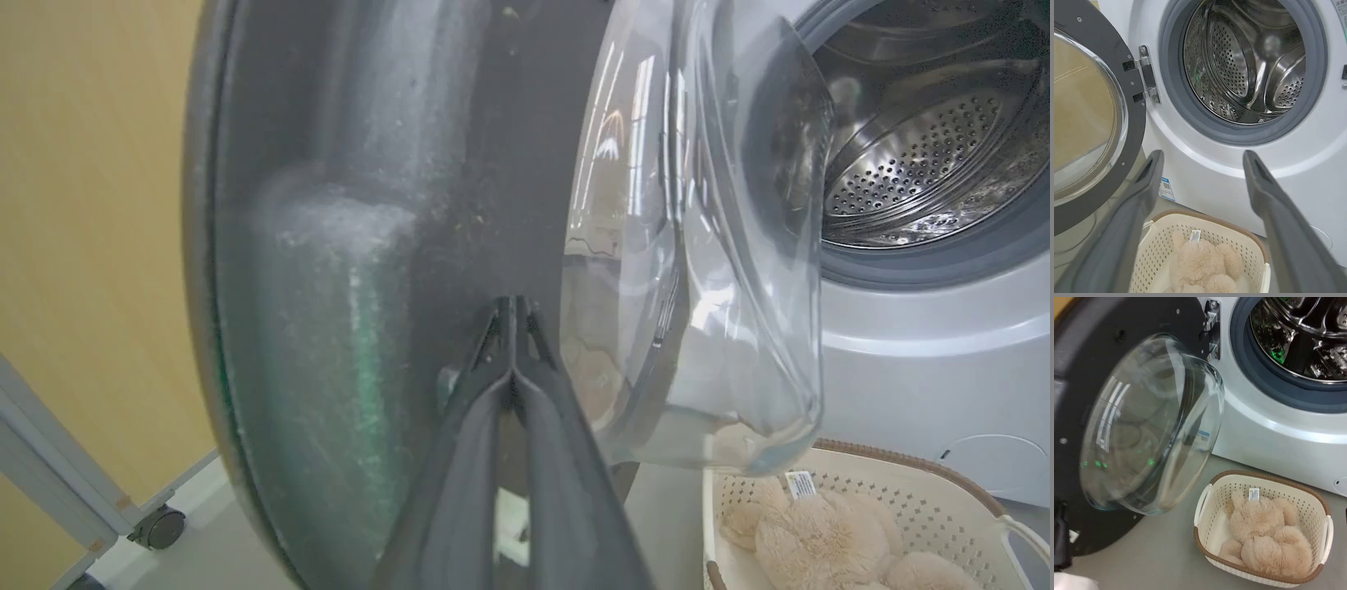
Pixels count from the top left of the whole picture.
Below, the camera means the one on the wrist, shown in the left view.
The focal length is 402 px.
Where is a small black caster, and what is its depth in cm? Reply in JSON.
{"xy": [157, 526], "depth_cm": 60.2}
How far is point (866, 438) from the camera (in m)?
0.52
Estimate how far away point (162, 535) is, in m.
0.61
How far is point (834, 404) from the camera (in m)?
0.52
